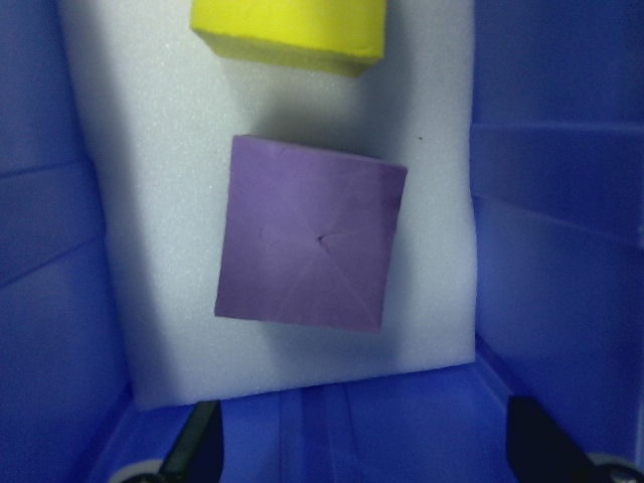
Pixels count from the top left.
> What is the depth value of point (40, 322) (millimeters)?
160 millimeters.
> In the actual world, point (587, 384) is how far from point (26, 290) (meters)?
0.188 meters.
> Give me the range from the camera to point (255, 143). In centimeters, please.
15.0 centimeters.
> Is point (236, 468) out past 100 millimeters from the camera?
Yep.
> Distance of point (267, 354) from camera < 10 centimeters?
Nope.
